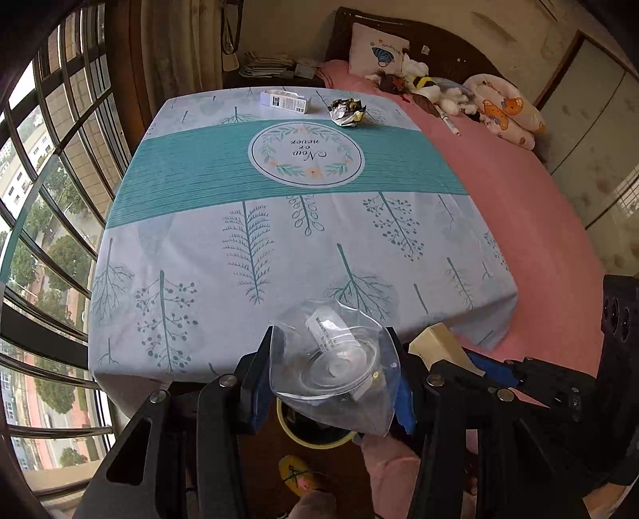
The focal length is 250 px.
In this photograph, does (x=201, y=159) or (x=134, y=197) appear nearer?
(x=134, y=197)

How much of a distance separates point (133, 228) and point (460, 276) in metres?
0.486

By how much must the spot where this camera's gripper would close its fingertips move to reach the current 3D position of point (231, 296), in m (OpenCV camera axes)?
(-0.108, -0.008, 0.124)

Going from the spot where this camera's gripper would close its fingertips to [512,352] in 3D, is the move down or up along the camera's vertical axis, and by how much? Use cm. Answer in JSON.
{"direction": "down", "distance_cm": 16.1}

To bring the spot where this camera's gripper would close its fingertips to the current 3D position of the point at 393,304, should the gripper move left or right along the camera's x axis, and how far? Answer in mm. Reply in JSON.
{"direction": "right", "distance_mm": 78}

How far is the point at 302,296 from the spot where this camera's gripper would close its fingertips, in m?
0.145

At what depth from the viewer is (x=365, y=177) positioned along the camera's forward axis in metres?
0.388

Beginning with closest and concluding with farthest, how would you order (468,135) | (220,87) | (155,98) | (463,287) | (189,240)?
1. (189,240)
2. (463,287)
3. (155,98)
4. (220,87)
5. (468,135)

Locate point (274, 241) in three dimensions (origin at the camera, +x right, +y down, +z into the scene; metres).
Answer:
(-0.068, -0.039, 0.297)

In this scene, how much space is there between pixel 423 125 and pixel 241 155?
862 millimetres

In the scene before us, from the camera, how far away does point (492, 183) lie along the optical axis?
78.8 centimetres

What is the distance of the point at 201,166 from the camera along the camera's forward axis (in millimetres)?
333

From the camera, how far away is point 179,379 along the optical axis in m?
0.217

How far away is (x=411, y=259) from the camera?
0.328 meters

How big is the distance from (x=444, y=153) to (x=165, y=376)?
1023 mm

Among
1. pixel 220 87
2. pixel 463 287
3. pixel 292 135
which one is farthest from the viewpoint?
pixel 220 87

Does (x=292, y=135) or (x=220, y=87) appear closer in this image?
(x=292, y=135)

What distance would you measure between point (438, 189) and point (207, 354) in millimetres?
463

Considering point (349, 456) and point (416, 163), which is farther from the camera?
point (349, 456)

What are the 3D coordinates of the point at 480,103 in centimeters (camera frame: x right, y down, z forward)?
(108.3, -122.0, 120.1)

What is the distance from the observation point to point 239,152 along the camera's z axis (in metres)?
0.362

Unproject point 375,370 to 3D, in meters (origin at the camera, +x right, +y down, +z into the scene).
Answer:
(0.020, 0.043, 0.101)

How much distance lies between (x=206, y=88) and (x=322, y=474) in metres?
1.651

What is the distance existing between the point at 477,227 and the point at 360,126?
328mm

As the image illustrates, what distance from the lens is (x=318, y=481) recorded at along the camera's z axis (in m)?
0.634

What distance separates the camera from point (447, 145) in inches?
32.77

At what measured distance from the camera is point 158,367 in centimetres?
20.0
